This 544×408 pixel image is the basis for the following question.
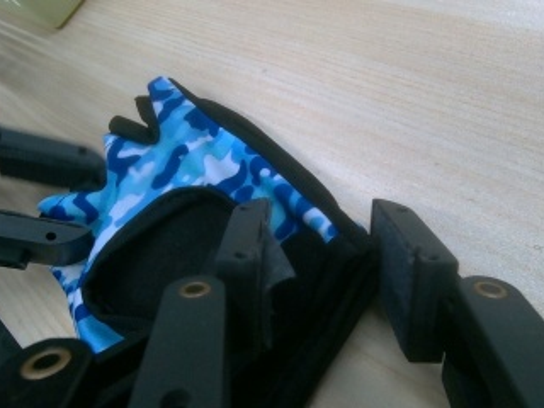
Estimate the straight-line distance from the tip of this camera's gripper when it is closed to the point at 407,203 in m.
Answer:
0.03

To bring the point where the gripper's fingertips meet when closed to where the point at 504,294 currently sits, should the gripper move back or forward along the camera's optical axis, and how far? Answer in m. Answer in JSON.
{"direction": "back", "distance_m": 0.050}

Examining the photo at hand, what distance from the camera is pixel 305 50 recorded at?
155 millimetres

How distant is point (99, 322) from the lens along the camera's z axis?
0.335ft

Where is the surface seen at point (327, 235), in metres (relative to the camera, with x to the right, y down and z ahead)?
(0.014, 0.008, 0.095)

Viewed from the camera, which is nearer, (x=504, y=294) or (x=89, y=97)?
(x=504, y=294)

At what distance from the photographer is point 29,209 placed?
17.9 cm

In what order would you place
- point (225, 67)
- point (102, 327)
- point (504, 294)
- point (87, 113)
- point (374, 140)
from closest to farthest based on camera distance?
point (504, 294), point (102, 327), point (374, 140), point (225, 67), point (87, 113)

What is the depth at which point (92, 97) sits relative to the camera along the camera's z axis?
0.644 feet

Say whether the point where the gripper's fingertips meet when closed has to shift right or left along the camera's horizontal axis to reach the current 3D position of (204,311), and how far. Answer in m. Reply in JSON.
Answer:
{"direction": "left", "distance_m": 0.023}

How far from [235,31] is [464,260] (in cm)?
14.3

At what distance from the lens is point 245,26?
17.5 cm

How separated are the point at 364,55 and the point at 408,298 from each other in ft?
0.35

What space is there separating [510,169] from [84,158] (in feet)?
0.48

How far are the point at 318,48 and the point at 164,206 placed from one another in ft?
0.30

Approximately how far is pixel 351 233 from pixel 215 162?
52mm

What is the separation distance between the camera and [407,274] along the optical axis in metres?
0.07

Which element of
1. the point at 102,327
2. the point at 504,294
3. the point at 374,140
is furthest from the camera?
the point at 374,140

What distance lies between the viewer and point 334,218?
9.7 cm

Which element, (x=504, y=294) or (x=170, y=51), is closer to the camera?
(x=504, y=294)

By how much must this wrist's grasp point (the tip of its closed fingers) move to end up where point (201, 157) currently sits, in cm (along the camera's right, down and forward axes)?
(-3.7, -2.3, 1.6)

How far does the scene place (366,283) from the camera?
8.8cm

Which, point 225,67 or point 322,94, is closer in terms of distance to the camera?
point 322,94

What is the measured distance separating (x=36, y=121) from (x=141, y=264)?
5.56 inches

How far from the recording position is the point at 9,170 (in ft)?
0.48

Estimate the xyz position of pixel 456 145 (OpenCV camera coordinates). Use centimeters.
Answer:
(5.9, -1.9, 11.5)

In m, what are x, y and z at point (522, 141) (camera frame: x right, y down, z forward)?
(0.076, -0.019, 0.108)
